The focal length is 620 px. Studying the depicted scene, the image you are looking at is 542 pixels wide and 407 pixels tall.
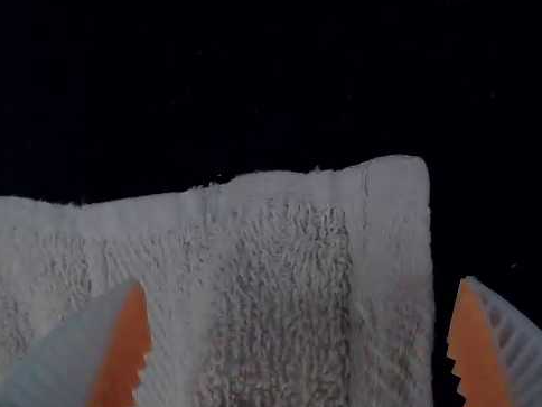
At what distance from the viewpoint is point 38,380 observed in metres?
0.11

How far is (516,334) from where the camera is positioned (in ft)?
0.38

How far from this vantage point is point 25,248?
0.16m

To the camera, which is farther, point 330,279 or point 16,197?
point 16,197

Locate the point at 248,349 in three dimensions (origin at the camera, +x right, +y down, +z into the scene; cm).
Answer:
(-0.5, 3.2, 13.3)

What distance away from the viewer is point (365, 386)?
124 mm

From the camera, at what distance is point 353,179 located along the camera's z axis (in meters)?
0.12

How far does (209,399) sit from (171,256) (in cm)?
3.4

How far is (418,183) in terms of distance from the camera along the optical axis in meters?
0.12

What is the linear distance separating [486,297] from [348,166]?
4.0cm

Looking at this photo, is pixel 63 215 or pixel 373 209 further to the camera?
pixel 63 215

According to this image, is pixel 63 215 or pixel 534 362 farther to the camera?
pixel 63 215

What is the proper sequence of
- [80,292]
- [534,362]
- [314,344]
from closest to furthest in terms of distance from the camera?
[534,362]
[314,344]
[80,292]

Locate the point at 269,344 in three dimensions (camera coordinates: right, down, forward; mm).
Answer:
(0, 30, 131)

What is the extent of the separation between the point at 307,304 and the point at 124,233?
0.156ft

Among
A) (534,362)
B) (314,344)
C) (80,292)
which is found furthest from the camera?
(80,292)

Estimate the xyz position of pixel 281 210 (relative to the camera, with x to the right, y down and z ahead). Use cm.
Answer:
(0.2, 0.1, 13.0)

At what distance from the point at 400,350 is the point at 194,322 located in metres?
0.05

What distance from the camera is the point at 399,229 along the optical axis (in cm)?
12.2

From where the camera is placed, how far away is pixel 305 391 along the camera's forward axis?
129 mm

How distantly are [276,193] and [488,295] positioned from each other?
50mm

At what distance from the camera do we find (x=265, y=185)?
132 mm

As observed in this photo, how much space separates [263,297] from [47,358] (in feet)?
0.16
